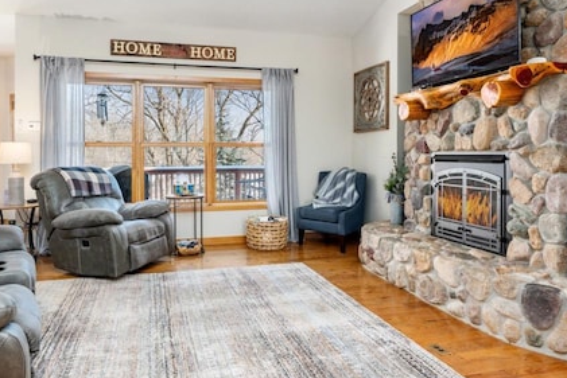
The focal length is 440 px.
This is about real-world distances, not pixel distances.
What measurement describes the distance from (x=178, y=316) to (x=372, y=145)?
320 centimetres

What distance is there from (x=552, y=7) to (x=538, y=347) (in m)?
2.11

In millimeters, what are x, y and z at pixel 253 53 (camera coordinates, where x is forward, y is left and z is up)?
(5276, 369, 1649)

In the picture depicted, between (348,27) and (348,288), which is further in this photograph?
(348,27)

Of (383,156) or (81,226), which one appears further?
(383,156)

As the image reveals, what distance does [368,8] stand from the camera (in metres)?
4.98

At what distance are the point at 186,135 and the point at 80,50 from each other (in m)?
1.50

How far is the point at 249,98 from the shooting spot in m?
5.54

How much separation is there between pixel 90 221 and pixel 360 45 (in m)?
3.73

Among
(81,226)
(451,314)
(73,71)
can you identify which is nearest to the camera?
(451,314)

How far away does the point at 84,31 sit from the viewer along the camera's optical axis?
4.68 m

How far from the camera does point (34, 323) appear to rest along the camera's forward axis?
73.7 inches

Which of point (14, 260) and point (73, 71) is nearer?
point (14, 260)

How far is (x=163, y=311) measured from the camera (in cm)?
301

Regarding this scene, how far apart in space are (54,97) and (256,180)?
2.51m

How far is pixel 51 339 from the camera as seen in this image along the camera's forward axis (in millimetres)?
2500

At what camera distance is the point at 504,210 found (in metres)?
3.15

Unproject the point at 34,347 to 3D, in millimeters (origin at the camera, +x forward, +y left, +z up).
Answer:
(1851, 1086, -691)

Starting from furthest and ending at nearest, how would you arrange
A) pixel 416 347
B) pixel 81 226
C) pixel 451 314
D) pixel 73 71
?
pixel 73 71 > pixel 81 226 > pixel 451 314 > pixel 416 347

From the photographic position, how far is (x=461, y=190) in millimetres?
3585

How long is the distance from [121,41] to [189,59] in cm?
77

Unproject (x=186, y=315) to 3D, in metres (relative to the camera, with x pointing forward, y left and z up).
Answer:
(2.94, 0.66, -0.86)

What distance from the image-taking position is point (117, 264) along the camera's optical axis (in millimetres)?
3712
